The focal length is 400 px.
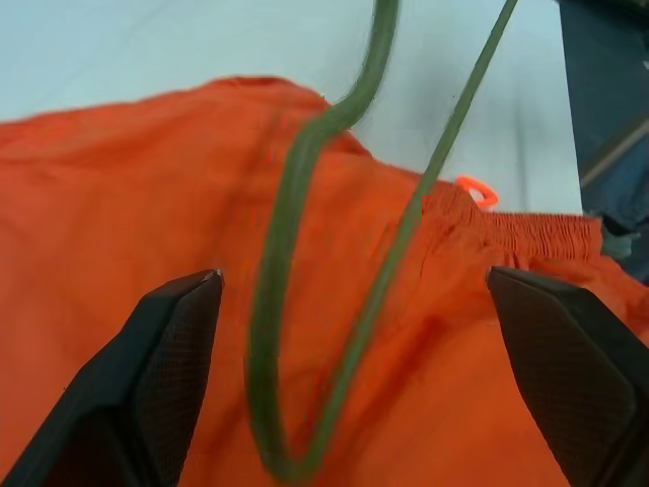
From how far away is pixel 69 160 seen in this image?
0.201 m

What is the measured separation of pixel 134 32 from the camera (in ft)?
0.994

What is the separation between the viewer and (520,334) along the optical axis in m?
0.088

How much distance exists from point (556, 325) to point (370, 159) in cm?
17.7

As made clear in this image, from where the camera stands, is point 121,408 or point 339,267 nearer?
point 121,408

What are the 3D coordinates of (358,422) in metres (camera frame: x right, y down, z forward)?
(0.013, 0.071, 0.159)

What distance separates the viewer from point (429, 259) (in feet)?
0.710

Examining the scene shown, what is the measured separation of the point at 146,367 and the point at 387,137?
0.269 metres

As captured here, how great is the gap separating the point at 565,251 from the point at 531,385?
0.629 feet

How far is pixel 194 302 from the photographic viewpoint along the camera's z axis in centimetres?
8.2

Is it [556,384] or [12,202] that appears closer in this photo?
[556,384]

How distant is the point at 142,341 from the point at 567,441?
76 mm

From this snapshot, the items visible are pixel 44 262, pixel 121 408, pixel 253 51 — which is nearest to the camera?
pixel 121 408

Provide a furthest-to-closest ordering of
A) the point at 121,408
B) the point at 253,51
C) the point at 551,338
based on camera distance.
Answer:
the point at 253,51, the point at 551,338, the point at 121,408

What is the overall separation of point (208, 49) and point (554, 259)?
0.958 ft

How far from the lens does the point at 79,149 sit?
0.205m

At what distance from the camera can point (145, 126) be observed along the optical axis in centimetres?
21.8

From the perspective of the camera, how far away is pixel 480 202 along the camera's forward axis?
26.8cm

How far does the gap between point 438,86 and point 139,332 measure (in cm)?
35.1

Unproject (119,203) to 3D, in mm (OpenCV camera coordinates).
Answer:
(-99, -20, 191)

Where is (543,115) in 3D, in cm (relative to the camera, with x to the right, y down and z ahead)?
(20.0, -12.0, 36.4)

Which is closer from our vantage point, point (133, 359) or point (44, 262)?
point (133, 359)

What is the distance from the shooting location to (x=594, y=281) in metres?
0.234
